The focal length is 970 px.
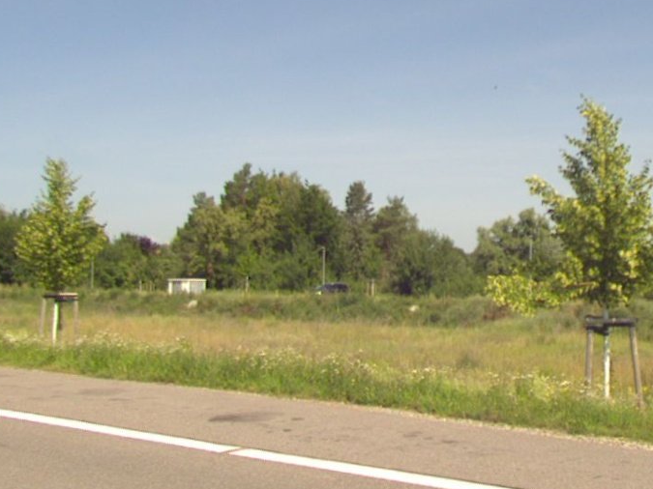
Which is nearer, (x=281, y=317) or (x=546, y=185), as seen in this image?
(x=546, y=185)

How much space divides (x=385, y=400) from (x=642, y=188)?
13.0 feet

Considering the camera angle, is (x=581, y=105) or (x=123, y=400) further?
(x=581, y=105)

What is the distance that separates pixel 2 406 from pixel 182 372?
344 cm

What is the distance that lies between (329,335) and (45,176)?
116 ft

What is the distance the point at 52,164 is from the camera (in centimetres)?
2039

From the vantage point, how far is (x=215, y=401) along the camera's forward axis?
11.6m

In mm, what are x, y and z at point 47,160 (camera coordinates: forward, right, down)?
(20758, -5774, -1699)

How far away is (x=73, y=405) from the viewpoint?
1095cm

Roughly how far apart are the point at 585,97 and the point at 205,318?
67.3m

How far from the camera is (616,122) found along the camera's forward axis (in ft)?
39.7

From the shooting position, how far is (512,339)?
54627 mm

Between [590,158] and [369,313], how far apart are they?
55.9 m

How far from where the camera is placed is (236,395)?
41.6 feet

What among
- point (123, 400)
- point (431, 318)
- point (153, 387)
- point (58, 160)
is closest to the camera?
point (123, 400)

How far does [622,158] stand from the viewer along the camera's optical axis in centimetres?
1147

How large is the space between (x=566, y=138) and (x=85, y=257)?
1215 centimetres

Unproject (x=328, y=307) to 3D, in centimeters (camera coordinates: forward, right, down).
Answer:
(7132, 28, 452)

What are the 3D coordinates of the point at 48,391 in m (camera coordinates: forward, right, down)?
(12.44, -3.45, 1.80)

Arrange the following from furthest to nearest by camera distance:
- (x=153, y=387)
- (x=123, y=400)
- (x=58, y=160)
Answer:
1. (x=58, y=160)
2. (x=153, y=387)
3. (x=123, y=400)

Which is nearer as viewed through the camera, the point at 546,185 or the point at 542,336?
the point at 546,185

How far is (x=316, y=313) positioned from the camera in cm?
7121

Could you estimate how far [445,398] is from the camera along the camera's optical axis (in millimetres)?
11118
